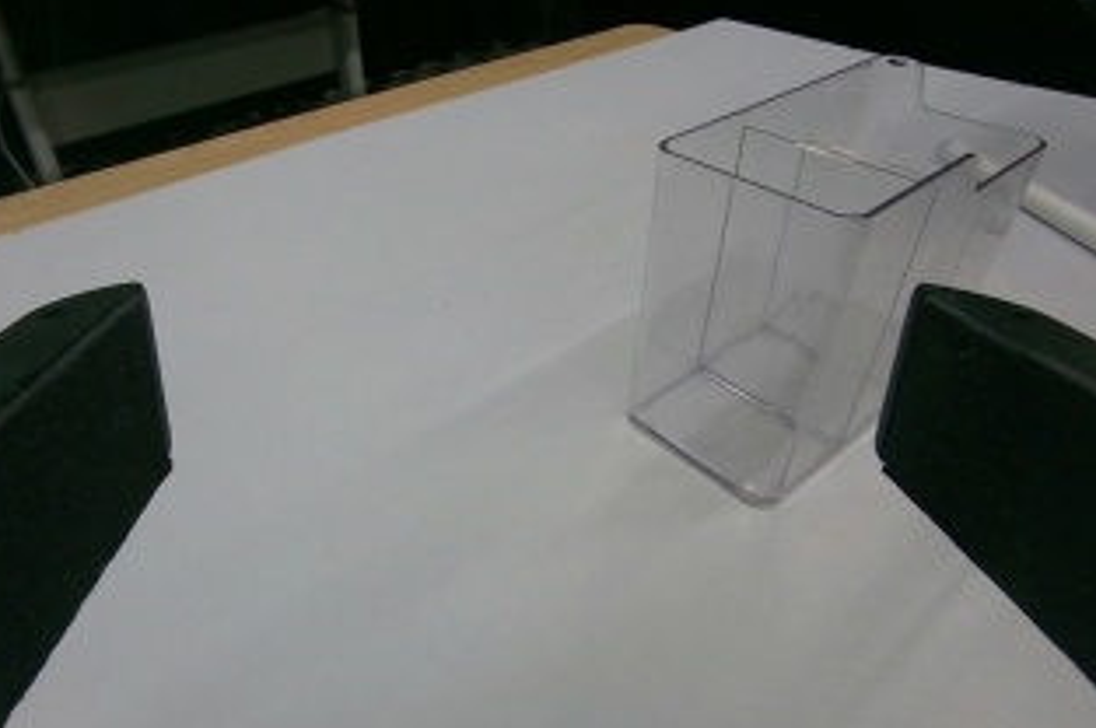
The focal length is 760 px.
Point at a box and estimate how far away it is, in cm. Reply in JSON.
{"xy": [821, 271], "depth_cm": 18.8}
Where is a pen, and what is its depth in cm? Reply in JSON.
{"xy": [1083, 229], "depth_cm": 35.2}
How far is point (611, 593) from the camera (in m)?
0.216
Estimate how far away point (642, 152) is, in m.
0.465
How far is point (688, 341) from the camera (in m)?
0.232
